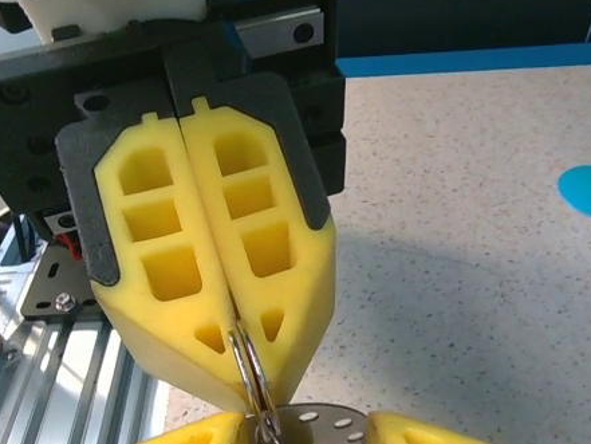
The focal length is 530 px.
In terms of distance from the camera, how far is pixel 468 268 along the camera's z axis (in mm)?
404

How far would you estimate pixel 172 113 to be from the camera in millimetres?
124

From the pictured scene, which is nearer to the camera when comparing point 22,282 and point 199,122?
point 199,122

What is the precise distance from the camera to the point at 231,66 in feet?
0.420

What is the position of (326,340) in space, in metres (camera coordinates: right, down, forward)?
(0.021, 0.082, 0.363)

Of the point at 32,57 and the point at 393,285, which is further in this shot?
the point at 393,285

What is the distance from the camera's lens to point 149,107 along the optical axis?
0.410 ft

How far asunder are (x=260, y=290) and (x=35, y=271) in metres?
0.371

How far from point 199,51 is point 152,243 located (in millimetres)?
51

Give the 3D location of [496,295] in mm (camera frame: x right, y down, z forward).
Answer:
(148, 54, 383)

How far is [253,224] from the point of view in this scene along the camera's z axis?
110 millimetres

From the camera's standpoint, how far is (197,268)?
0.357 feet

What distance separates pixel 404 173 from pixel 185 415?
0.293 meters

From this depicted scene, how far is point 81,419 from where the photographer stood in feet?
1.076

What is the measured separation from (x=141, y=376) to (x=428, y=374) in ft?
0.628

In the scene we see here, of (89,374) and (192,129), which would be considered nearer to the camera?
(192,129)

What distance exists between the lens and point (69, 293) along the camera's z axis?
15.48 inches
